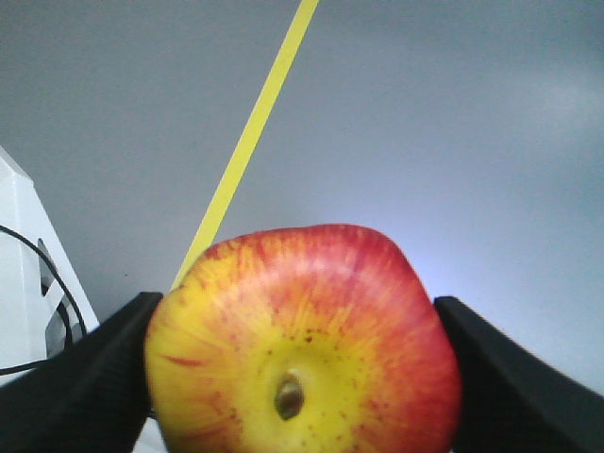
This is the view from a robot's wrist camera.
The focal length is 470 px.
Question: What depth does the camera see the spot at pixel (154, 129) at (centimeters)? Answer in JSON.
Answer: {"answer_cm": 103.4}

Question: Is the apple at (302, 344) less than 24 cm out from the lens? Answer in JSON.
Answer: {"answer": true}

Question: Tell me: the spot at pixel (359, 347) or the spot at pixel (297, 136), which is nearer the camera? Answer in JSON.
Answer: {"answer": "spot at pixel (359, 347)"}

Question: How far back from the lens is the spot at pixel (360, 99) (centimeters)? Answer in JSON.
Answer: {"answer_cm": 122.8}

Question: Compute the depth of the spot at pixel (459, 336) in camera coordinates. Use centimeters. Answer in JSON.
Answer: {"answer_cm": 10.3}

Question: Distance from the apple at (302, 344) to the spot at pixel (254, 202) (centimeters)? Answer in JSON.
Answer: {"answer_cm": 97.1}

